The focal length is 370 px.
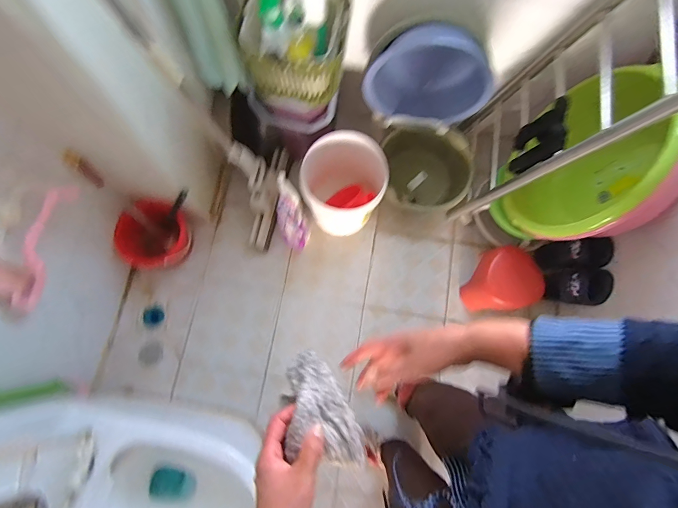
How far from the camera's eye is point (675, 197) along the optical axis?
2.980ft

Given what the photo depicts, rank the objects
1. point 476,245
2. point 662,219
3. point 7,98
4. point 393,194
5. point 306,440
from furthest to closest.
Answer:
point 476,245 > point 393,194 > point 662,219 > point 7,98 > point 306,440

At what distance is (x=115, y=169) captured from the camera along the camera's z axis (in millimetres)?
1024

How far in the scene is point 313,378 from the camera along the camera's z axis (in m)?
0.441

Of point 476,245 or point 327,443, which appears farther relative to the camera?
point 476,245

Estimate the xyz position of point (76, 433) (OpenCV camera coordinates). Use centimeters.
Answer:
(-57.0, 39.1, 79.8)

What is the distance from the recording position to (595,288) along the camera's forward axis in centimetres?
112.7

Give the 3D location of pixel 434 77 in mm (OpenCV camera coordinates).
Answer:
(271, -504, 1045)

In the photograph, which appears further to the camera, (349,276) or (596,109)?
(349,276)

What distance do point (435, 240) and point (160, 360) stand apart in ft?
3.552

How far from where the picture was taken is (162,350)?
4.171ft

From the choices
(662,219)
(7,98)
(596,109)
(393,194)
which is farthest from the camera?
(393,194)

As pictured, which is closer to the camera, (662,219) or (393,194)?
(662,219)

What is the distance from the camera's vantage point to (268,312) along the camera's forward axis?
134.0 centimetres

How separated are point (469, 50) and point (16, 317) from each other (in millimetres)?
1246

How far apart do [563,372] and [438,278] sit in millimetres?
1020

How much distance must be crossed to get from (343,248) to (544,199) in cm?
68.8

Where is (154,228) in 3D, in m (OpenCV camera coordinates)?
(-0.619, -0.087, 1.234)

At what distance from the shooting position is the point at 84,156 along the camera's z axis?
3.131ft

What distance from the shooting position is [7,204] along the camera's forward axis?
2.619ft

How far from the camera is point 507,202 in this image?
113.8 cm

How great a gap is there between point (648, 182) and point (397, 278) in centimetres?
75.1

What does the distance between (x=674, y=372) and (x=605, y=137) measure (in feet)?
2.359
